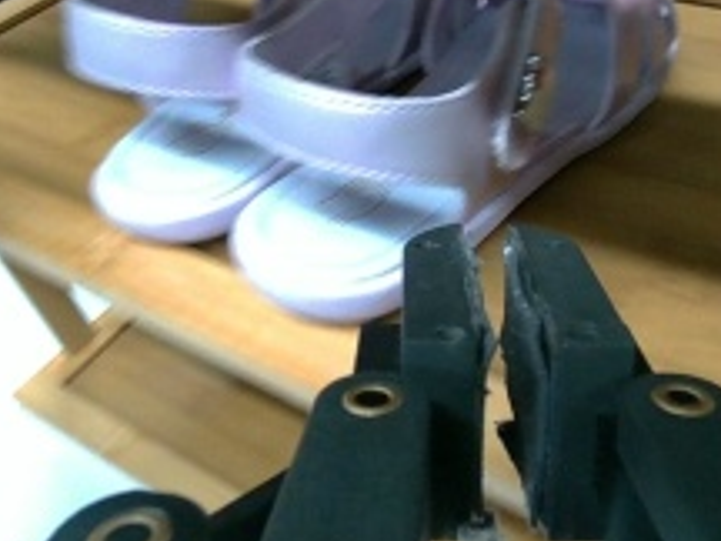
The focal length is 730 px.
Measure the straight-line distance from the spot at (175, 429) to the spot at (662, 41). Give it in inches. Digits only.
11.7
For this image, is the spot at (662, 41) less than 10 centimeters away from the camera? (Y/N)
N
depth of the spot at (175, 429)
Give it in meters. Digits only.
0.387
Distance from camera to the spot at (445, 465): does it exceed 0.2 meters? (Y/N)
N
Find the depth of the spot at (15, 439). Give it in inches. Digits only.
16.0
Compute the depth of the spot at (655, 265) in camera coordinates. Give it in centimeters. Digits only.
17.5
